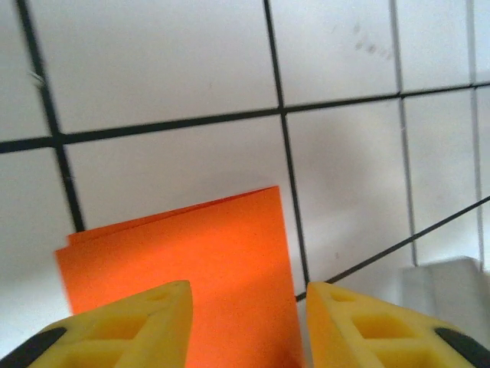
Prompt: What left-right shift would put the TCP in line with the orange paper near x=225, y=245? I need it in centimetres.
Response: left by 1.0 cm

Prompt: tcp to the orange paper near x=225, y=245 along the approach axis, how far
[A] 4.5 cm
[B] 8.9 cm
[C] 2.2 cm
[D] 1.1 cm
Response: [A] 4.5 cm

